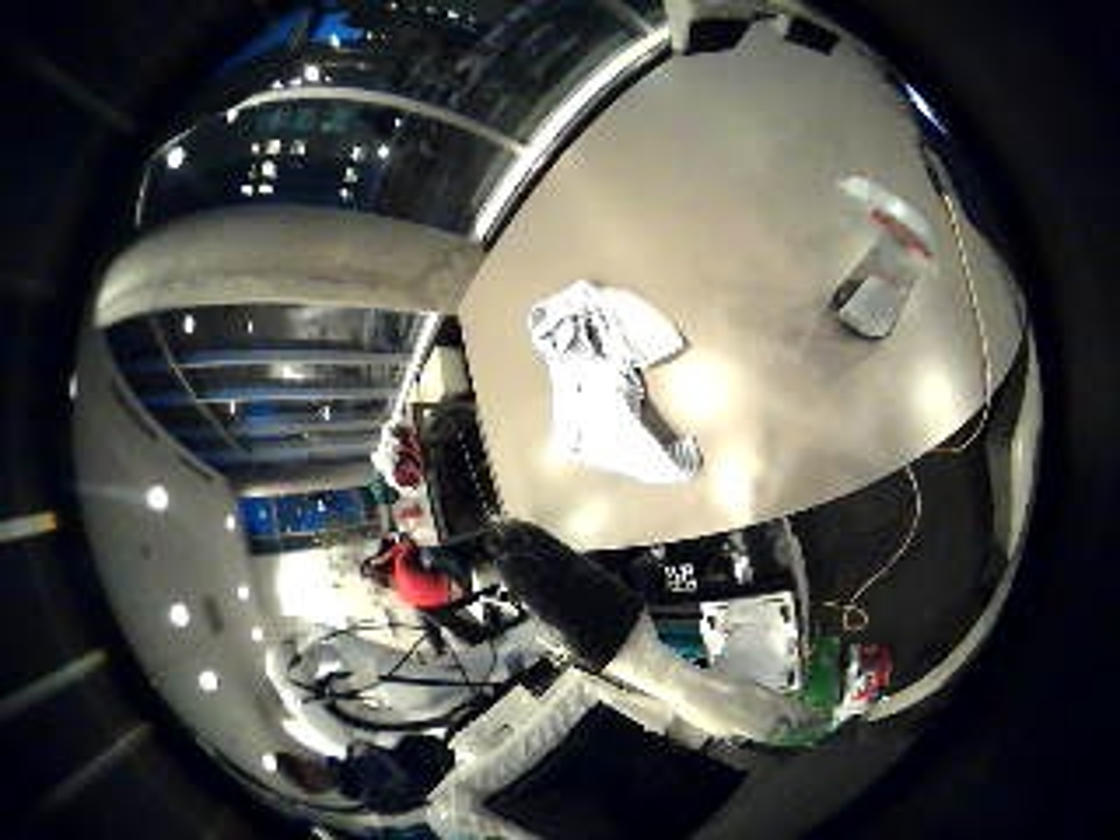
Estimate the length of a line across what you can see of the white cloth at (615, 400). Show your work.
Real span: about 33.6 cm
Edge pixels: (600, 289), (625, 473)
Span in pixels = sqrt((625 - 600)^2 + (473 - 289)^2) = 186 px
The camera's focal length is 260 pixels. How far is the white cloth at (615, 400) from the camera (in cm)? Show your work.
Depth = focal length * real span / span in pixels = 260 * 33.6 / 186 = 47.0 cm
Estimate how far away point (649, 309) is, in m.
0.429
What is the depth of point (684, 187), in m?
0.361
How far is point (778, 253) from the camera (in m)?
0.270
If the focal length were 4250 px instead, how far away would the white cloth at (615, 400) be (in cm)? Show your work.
Depth = focal length * real span / span in pixels = 4250 * 33.6 / 186 = 767.7 cm
